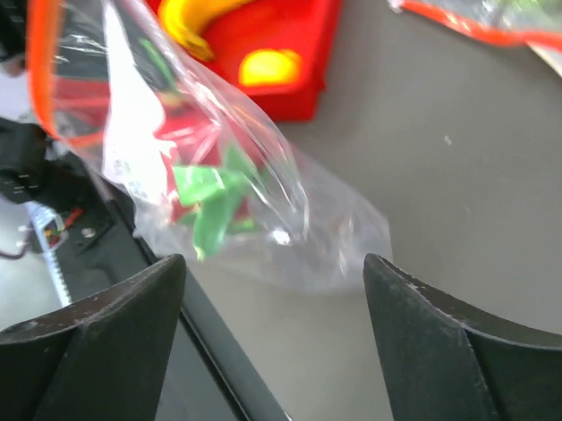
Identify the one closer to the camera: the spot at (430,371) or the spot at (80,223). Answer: The spot at (430,371).
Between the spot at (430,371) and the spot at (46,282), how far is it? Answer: ~55.5 centimetres.
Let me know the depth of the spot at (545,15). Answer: ~31.0 centimetres.
